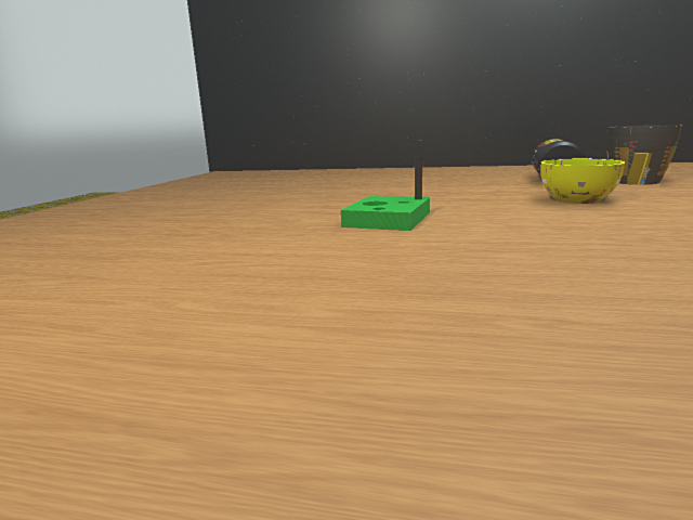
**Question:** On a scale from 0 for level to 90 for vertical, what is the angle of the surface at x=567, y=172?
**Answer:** 87°.

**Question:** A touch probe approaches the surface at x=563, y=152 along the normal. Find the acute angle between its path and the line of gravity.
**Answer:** 90°.

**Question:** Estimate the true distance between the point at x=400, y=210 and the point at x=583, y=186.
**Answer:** 241 millimeters.

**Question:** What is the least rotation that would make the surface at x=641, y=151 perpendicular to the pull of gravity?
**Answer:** 81°.

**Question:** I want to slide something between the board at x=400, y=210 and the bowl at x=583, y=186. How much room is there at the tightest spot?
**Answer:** 157 millimeters.

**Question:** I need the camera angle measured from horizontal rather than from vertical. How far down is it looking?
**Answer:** 17°.

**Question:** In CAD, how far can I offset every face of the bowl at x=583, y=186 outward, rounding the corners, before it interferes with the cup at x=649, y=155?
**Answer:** 114 millimeters.

